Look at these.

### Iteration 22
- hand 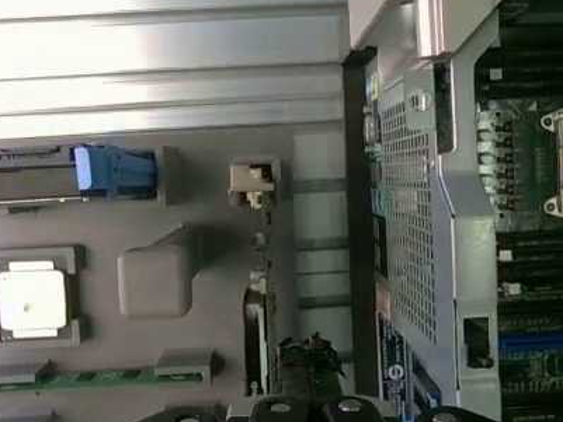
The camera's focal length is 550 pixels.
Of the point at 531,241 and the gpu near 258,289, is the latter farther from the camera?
No.

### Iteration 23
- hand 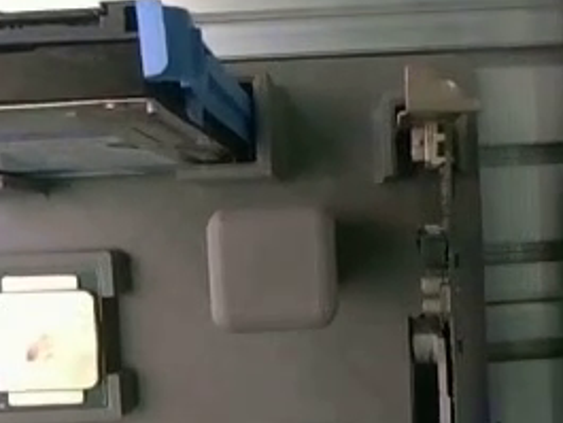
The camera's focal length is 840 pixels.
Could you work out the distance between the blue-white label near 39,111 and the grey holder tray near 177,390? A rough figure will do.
0.17m.
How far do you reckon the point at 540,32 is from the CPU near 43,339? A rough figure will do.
0.23m.
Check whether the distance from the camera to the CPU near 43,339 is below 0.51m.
Yes.
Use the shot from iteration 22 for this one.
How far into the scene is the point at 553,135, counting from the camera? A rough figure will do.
0.36m.

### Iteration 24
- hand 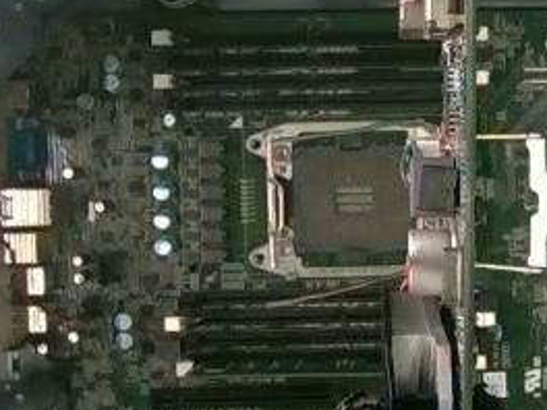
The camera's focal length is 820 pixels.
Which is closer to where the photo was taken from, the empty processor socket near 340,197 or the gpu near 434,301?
The gpu.
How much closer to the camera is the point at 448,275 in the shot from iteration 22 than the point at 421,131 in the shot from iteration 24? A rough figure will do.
0.17m.
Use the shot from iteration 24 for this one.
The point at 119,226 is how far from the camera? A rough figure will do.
0.41m.

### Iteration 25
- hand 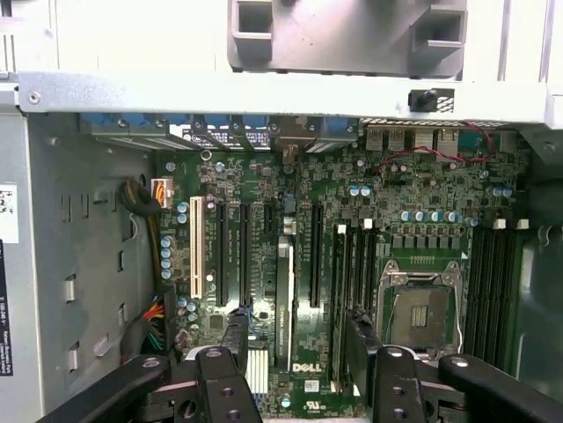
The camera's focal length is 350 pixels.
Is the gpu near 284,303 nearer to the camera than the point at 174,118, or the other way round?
The point at 174,118.
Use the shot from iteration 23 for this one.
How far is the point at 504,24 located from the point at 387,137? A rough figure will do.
0.08m.
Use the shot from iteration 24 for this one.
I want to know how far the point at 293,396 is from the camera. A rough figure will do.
0.40m.
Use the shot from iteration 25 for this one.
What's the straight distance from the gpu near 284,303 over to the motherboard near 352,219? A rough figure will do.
0.09m.
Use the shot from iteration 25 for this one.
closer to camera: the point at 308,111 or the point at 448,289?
The point at 308,111.
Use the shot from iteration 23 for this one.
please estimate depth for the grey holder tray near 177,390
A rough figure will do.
0.34m.
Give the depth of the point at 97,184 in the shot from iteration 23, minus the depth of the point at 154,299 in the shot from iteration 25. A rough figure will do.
0.06m.
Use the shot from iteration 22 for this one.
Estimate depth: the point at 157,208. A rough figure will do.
0.37m.
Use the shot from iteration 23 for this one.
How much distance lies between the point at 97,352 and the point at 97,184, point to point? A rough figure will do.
0.07m.
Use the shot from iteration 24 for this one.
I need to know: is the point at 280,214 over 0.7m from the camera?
No.
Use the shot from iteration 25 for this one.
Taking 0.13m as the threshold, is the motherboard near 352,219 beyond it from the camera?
Yes.
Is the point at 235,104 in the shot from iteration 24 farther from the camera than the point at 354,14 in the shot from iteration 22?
Yes.
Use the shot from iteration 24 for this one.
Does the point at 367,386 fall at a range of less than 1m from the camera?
Yes.
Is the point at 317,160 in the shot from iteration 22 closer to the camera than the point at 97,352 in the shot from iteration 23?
No.
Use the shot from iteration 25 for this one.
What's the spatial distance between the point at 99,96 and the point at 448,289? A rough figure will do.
0.30m.
